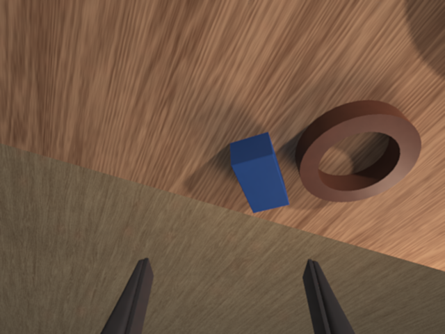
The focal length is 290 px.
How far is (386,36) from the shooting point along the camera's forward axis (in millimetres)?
222

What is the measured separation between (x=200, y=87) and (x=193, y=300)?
228.8cm

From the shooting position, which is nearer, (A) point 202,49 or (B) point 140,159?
(A) point 202,49

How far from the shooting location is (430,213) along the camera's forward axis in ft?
1.206

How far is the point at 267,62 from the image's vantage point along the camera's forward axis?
0.771ft

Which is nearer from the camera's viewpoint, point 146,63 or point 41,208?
point 146,63

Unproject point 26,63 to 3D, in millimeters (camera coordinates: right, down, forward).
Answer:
(-160, -85, 234)

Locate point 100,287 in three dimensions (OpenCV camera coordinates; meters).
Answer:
(-0.888, 0.878, 2.088)

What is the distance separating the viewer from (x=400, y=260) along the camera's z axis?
1.867 m

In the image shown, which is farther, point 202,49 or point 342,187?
point 342,187

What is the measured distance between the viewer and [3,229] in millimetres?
1614

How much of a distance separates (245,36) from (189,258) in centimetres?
176.4

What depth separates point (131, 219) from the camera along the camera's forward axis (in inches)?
61.59

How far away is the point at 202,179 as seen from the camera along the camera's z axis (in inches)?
12.74

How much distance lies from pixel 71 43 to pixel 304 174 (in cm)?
23.3

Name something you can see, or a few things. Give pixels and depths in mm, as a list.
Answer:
- block (258, 173): 269 mm

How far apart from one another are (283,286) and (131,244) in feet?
3.694

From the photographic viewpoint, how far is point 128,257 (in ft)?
5.970
